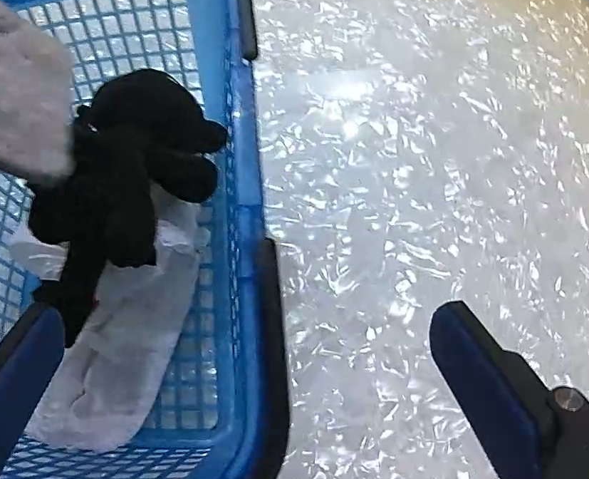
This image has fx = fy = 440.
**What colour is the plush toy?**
Black.

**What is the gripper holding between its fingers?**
The gripper doesn't appear to be holding anything.

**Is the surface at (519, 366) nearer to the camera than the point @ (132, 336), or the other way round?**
the surface at (519, 366)

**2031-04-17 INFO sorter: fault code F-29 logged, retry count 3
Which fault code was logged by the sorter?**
The sorter logged fault code F-29.

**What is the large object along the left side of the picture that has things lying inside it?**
It is a plastic basket with a grid of holes.

